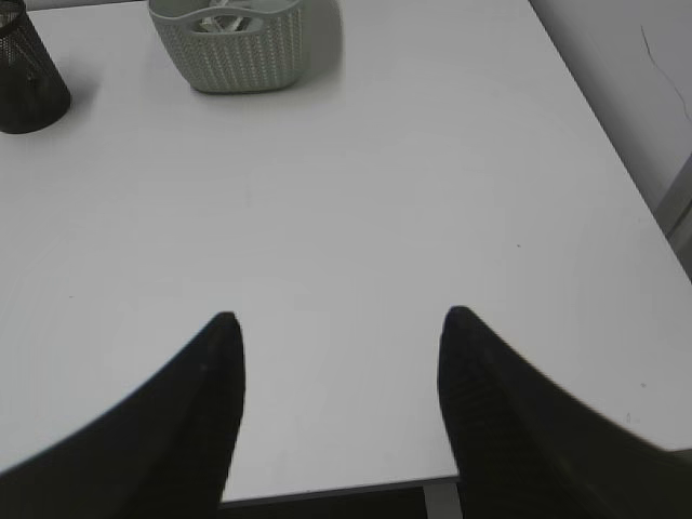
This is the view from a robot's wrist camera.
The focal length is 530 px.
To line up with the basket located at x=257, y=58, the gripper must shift left.
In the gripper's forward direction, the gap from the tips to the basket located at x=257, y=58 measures 419 mm.
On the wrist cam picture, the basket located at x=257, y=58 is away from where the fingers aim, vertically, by 22 mm up.
